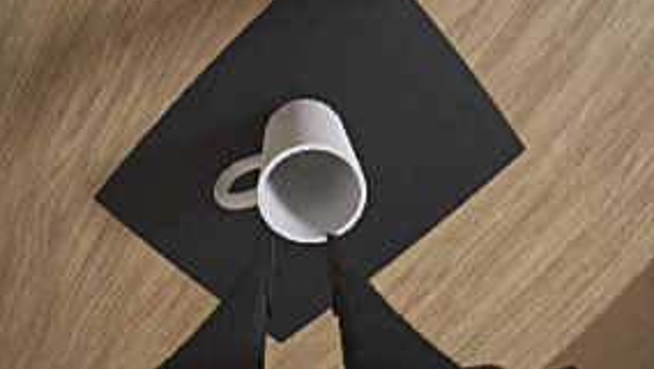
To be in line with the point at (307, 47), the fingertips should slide 1 cm right.
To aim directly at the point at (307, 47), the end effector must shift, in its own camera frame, up.
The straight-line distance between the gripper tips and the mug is 21 cm.
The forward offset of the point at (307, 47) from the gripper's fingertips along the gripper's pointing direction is 22 cm.
